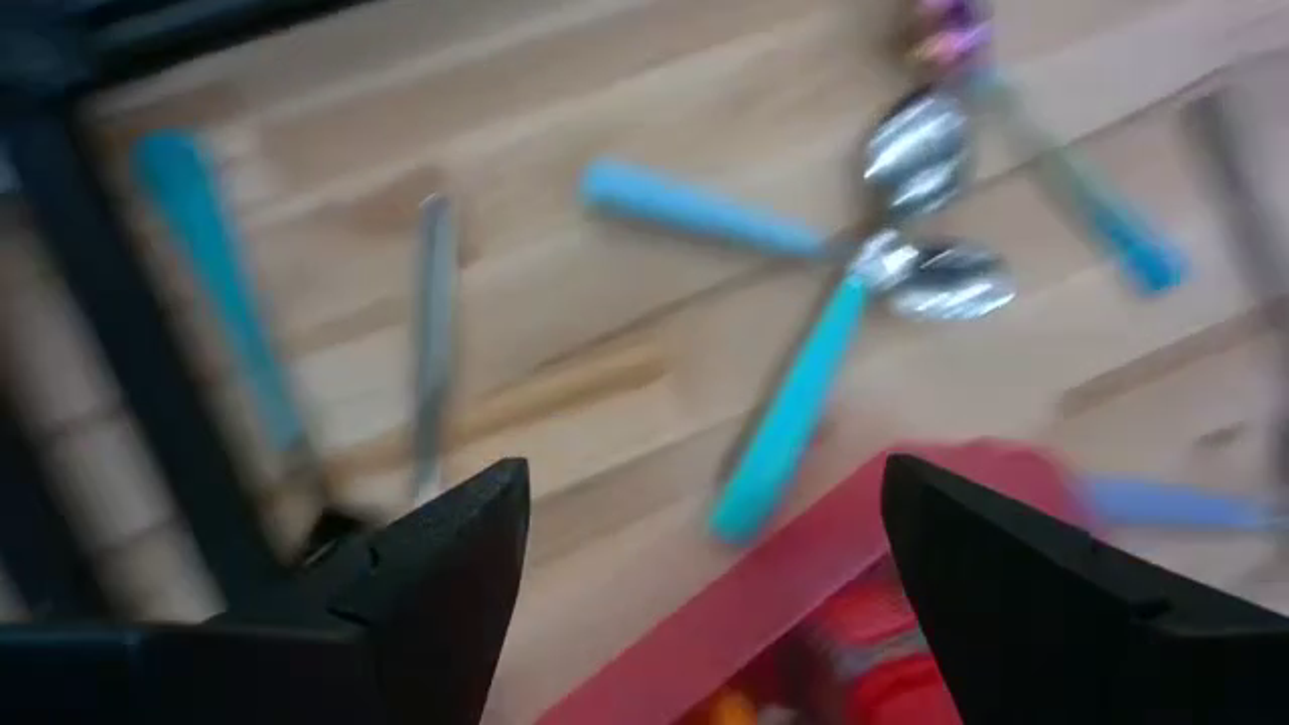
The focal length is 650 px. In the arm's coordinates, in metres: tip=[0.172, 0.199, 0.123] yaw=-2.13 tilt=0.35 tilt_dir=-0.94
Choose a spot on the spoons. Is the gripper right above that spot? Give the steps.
Spoons: at (915, 156)
Where the gripper would land: (628, 412)
Error right in the picture ≈ 0.107 m
Error up in the picture ≈ 0.097 m
Picture right, in the arm's axes = (cos(yaw), sin(yaw)) = (cos(-2.13), sin(-2.13)) = (-0.531, -0.848)
Picture up, in the arm's axes = (-sin(yaw), cos(yaw)) = (0.848, -0.531)
Move = error right × picture right + error up × picture up = 0.107 × (-0.531, -0.848) + 0.097 × (0.848, -0.531) = (0.025, -0.142) m
New position = tip + move = (0.172, 0.199) + (0.025, -0.142) = (0.197, 0.057) m
Distance to move = √(0.025² + (-0.142)²) = 0.144 m
Lined up (within 0.02 m)? 0.144 ≥ 0.02, so no
